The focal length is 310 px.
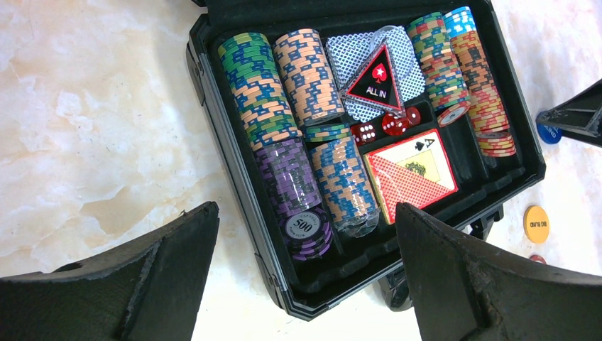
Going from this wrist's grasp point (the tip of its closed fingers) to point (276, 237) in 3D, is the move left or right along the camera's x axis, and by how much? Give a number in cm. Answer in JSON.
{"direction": "left", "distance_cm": 2.0}

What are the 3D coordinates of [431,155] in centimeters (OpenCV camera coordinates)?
(12.0, -1.5, 29.3)

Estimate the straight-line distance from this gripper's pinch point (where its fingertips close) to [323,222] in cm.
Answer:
8.1

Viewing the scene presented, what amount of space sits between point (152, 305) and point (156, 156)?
160 mm

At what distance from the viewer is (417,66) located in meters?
0.301

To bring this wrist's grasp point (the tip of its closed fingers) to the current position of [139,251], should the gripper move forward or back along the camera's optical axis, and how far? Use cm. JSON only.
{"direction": "back", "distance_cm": 6.3}

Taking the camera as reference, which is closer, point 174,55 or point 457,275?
point 457,275

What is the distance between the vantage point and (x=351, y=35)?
0.273 m

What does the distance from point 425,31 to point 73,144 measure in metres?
0.310

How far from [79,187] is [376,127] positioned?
0.236 meters

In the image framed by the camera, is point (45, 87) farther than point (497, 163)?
No

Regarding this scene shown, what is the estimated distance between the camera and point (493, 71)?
0.336m

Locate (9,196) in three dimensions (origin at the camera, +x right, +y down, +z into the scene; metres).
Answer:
(-0.183, 0.016, 0.187)

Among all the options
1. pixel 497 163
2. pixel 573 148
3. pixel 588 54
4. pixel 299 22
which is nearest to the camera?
pixel 299 22

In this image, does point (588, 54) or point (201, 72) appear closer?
point (201, 72)

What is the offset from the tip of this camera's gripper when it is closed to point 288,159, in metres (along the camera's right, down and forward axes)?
(-0.012, -0.027, 0.066)

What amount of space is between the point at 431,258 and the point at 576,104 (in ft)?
1.353

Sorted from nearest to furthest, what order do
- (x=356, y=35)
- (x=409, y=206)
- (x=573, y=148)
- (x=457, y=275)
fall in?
1. (x=457, y=275)
2. (x=409, y=206)
3. (x=356, y=35)
4. (x=573, y=148)

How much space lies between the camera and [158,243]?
0.304ft

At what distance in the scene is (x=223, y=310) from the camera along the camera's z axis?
8.97 inches

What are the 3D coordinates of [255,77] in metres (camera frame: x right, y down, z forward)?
(-0.035, -0.065, 0.212)

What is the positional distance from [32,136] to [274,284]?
183 millimetres

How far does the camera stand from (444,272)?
9.7cm

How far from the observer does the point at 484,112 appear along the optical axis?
0.317 meters

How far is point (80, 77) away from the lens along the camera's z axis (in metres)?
0.210

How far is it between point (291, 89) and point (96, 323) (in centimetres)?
19.9

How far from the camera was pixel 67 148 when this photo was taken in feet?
0.661
